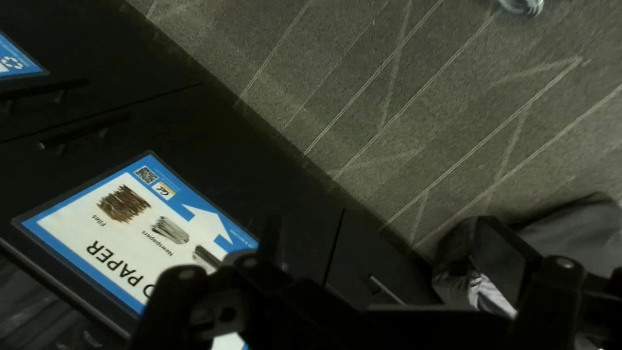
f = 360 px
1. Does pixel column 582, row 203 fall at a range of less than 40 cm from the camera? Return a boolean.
false
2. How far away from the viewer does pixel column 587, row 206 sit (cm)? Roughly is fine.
87 cm
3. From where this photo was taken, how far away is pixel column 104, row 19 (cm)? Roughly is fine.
77 cm
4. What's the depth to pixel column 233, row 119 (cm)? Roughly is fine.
84 cm
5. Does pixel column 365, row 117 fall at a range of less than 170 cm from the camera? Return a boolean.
true
